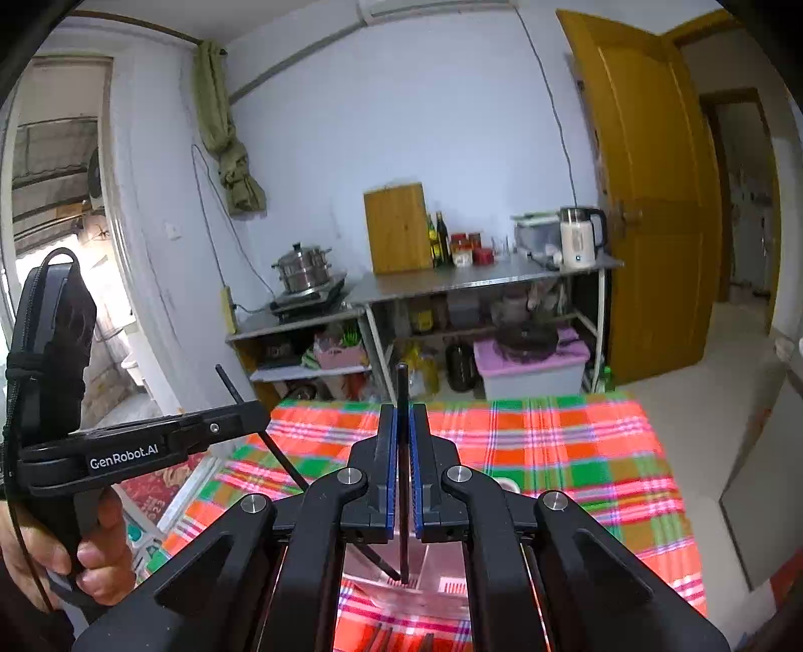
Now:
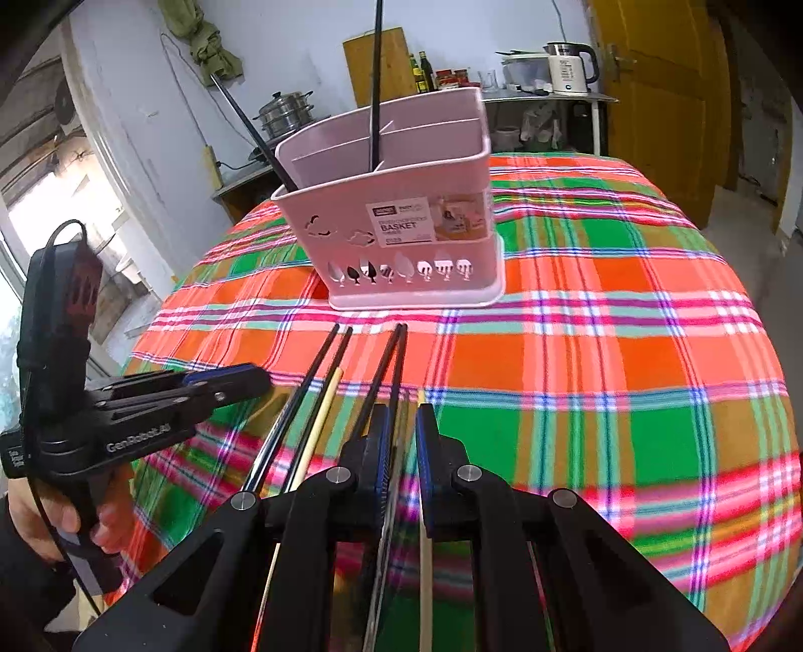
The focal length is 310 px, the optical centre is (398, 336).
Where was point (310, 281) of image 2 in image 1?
hidden
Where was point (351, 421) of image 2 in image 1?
out of view
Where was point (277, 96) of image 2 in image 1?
[297, 247]
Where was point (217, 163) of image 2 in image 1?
[233, 306]
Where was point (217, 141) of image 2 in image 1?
[235, 281]
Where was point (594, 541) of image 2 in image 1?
on the gripper
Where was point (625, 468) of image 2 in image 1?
out of view
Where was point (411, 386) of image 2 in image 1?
out of view
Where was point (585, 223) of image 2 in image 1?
hidden
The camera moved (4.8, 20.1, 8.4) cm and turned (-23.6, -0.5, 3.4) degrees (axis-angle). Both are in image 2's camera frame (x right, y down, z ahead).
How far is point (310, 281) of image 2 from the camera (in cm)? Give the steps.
Same point in image 1: hidden, so can't triangulate
Depth by eye ≈ 29.5 cm
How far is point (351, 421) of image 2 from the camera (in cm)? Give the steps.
Same point in image 1: out of view, so can't triangulate
Depth by eye ≈ 18.4 cm
